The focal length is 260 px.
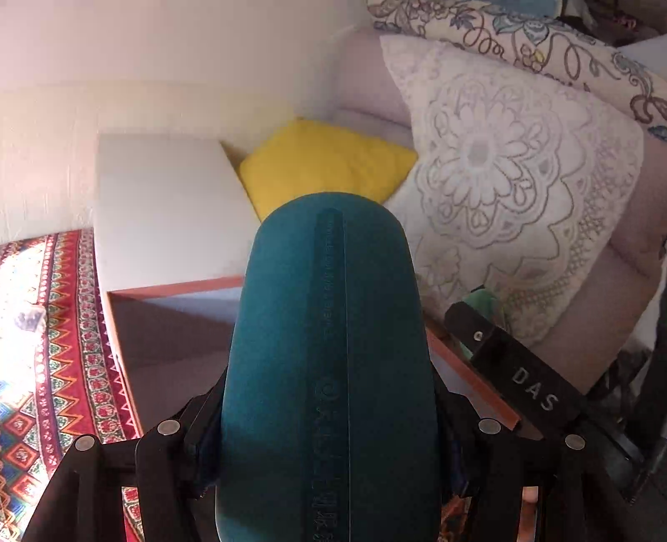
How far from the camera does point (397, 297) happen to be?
9.8 cm

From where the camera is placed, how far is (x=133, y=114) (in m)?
0.455

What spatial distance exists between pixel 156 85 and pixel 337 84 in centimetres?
51.9

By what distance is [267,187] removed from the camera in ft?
1.990

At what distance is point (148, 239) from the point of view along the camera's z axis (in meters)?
0.381

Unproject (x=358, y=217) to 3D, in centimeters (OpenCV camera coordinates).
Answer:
(1.2, -2.4, 11.4)

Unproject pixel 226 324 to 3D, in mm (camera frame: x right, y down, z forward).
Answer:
(-125, 58, 319)

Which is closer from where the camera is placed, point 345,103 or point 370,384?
point 370,384

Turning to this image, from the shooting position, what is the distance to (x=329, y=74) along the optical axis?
687mm

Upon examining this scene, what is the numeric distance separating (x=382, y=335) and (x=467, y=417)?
0.041 meters

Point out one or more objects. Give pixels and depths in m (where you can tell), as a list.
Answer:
- pink box [175, 288]
- teal case [329, 355]: 0.083 m

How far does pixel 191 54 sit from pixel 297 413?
74.7cm

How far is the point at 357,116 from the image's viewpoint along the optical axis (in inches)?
27.21

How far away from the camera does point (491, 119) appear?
1.293ft

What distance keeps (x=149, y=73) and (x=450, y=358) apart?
2.664 ft

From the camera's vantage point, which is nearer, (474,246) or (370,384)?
(370,384)

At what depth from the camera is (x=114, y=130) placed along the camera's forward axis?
0.446 m

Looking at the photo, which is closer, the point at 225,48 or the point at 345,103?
the point at 225,48
